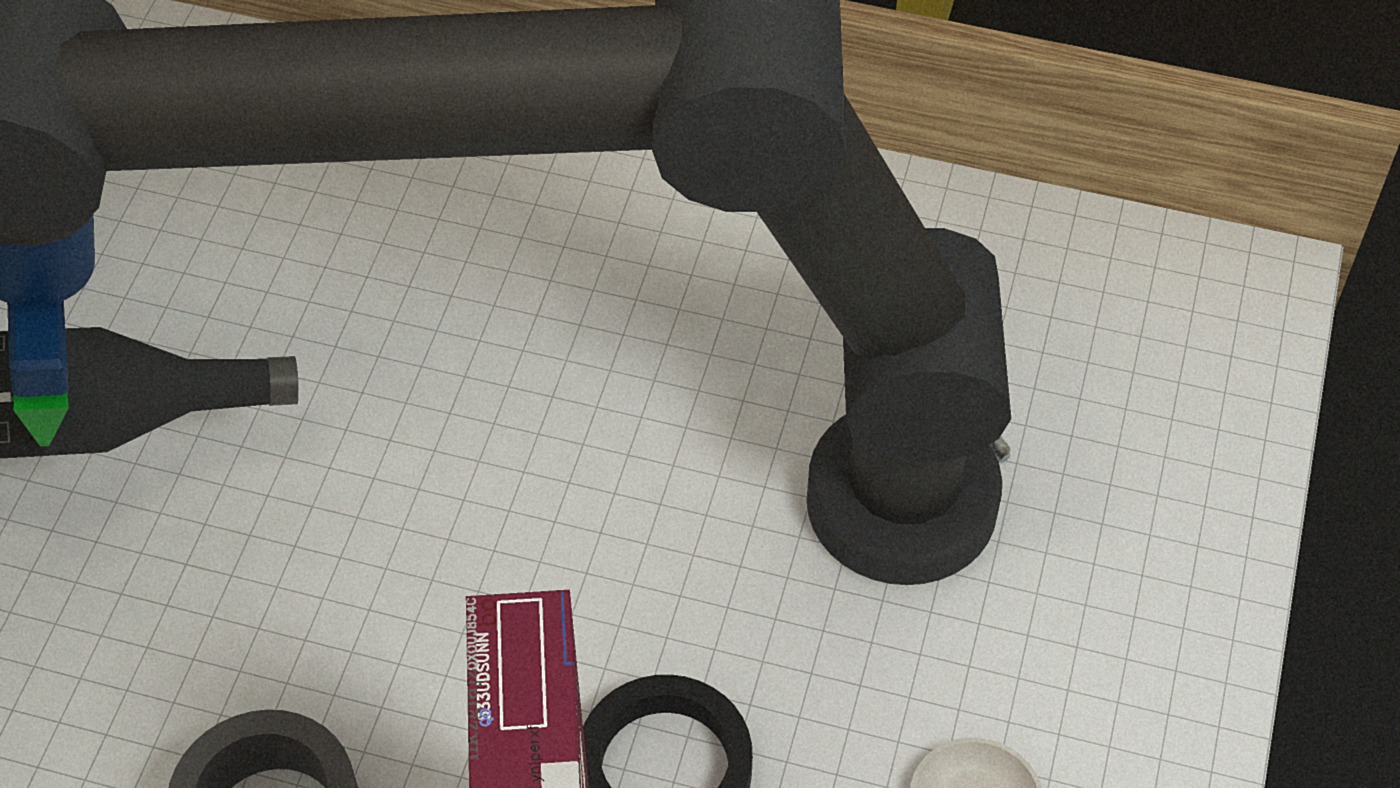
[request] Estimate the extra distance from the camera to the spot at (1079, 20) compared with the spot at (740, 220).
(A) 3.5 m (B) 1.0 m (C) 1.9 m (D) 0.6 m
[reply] B
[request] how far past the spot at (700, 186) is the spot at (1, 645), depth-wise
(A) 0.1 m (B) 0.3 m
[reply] B
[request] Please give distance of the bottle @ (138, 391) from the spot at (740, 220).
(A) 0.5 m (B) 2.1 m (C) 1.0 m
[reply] A
